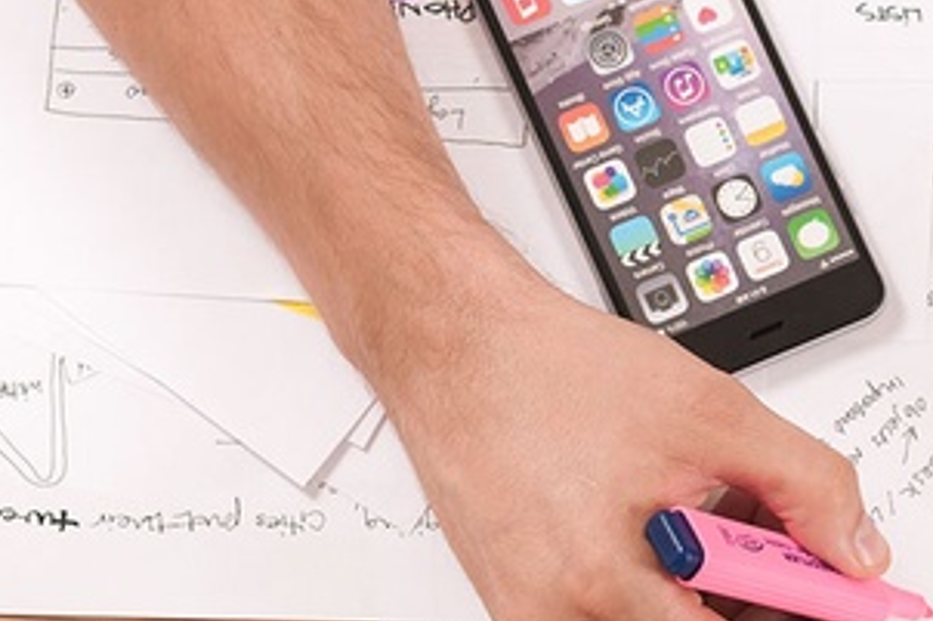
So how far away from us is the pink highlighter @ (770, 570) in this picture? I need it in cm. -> About 76.2 cm
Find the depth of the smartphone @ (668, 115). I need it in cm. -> About 83.5 cm
